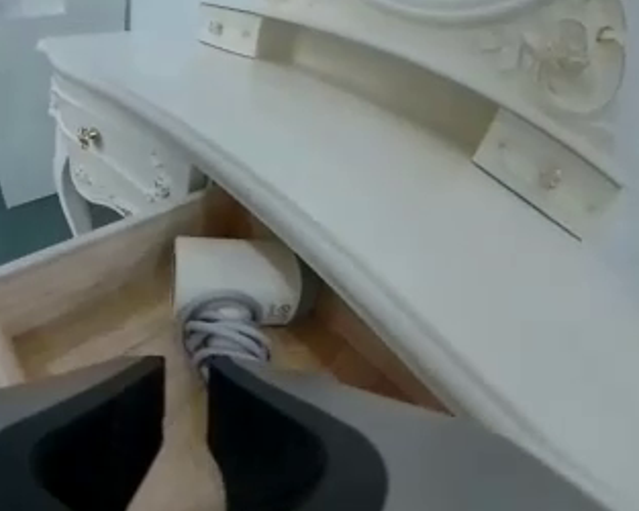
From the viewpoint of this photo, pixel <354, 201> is 24.3 centimeters away.
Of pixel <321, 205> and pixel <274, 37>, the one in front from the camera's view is pixel <321, 205>.
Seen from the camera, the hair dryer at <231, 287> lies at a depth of 23.4 centimeters.
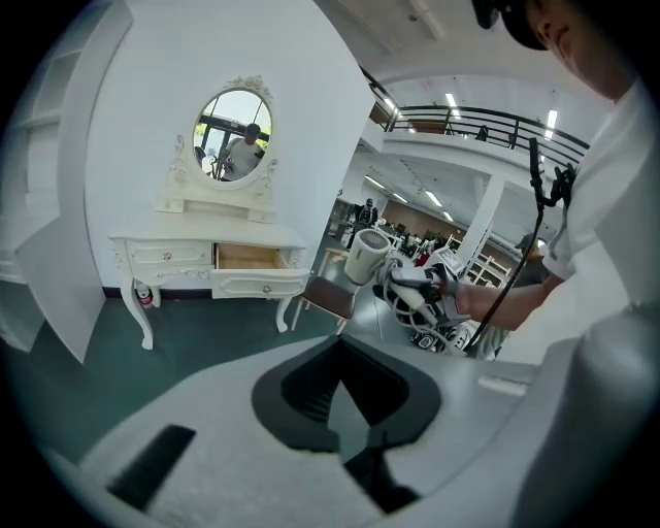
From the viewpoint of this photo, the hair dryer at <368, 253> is 27.4 centimeters away.
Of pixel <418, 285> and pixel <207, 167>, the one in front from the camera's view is pixel <418, 285>.
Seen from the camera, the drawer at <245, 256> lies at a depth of 78.8 centimeters.
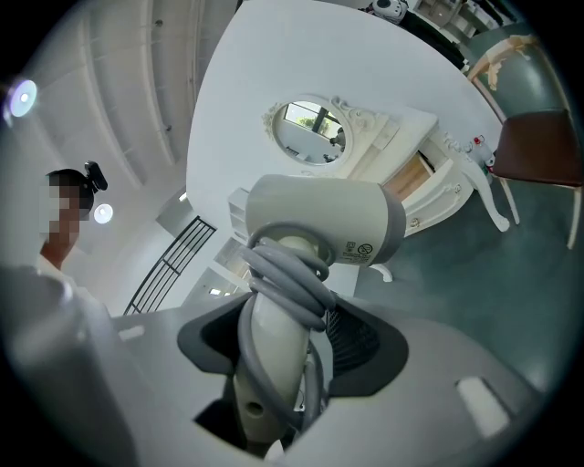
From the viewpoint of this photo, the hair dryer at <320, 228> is 10.8 centimeters away.
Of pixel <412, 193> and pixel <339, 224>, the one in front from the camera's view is pixel <339, 224>.
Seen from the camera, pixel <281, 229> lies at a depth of 10.9 centimeters.
